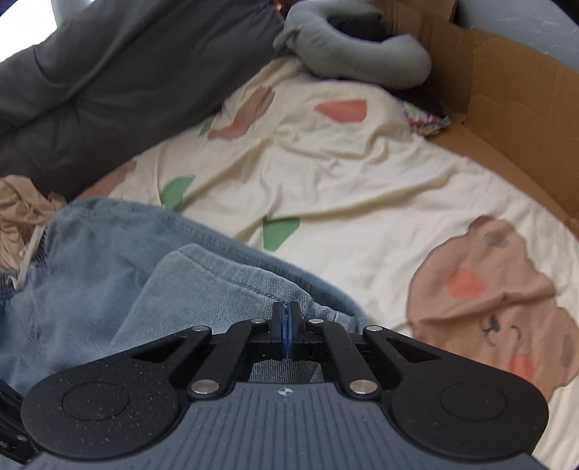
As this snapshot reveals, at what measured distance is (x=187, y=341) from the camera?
0.081 meters

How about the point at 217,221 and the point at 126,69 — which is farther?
the point at 126,69

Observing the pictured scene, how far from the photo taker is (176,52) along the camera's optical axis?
1.267 ft

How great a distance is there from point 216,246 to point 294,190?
115 millimetres

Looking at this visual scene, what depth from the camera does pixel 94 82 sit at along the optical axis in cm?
35.6

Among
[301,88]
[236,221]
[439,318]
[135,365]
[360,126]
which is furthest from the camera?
[301,88]

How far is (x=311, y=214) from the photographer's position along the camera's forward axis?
290 millimetres

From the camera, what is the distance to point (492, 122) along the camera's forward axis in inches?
14.28

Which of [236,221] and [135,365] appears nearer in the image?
[135,365]

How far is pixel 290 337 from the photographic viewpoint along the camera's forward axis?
104 millimetres

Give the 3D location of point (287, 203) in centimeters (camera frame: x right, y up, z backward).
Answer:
(-0.1, 5.1, -30.8)

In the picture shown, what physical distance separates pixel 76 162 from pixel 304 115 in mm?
473

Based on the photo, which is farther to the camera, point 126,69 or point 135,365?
point 126,69

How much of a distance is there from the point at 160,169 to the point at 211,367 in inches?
16.63

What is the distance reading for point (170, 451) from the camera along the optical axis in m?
0.034

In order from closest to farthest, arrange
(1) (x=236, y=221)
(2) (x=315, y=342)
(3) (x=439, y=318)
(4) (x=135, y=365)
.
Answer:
1. (4) (x=135, y=365)
2. (2) (x=315, y=342)
3. (3) (x=439, y=318)
4. (1) (x=236, y=221)

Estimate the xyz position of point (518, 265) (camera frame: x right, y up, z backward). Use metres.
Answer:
(0.238, -0.019, -0.203)

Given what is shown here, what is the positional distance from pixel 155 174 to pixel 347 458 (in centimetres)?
44.4

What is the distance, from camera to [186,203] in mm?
335

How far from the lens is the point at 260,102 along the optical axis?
0.426 metres

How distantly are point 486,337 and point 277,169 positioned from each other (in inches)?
12.08

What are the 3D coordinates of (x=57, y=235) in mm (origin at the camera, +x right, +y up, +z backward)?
(-346, 18, -295)

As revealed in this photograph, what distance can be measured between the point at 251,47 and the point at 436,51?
1.231ft
